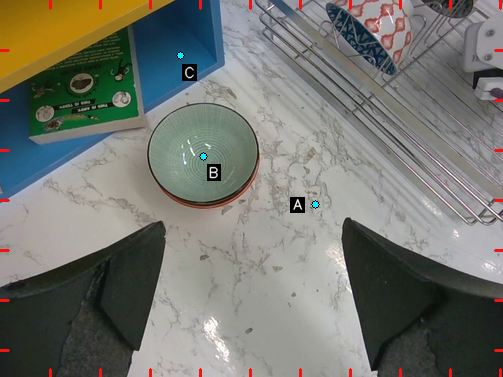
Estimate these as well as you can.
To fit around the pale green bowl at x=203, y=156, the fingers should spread 4.4 inches.
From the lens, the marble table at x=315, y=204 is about 14.9 inches away.
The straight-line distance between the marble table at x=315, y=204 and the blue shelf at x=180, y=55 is 10.7 inches.
